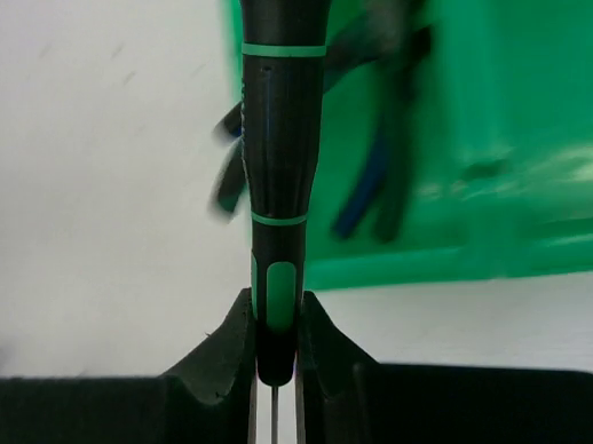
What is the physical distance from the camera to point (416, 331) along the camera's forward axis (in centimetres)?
29.2

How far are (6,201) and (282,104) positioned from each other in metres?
0.46

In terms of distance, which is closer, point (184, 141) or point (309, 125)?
point (309, 125)

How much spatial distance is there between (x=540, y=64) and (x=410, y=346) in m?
0.19

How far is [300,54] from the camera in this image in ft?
0.28

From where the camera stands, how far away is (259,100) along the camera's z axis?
8.8 centimetres

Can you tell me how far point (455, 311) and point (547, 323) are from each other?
0.167 ft

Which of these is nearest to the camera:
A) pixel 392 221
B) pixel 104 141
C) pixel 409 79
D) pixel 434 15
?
pixel 434 15

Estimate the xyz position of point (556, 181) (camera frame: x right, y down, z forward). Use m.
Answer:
(0.148, -0.023, 0.260)

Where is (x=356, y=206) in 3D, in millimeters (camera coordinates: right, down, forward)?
(38, -10, 291)

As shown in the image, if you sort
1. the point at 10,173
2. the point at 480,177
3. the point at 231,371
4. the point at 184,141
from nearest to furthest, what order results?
the point at 231,371, the point at 480,177, the point at 184,141, the point at 10,173

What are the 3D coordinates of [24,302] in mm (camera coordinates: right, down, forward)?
(-274, 81, 438)

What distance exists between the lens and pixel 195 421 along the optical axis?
43mm

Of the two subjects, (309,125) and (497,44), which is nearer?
(309,125)

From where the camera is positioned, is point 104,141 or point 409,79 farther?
point 104,141

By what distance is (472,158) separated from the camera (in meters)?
0.21

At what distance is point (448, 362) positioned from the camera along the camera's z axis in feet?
0.93

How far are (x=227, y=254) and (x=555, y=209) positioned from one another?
0.22m

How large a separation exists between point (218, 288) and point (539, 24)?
0.899ft

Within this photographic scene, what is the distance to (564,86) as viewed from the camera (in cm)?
25.8

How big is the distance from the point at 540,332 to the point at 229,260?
0.699ft

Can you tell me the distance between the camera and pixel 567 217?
25.8 cm

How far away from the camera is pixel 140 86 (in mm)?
375
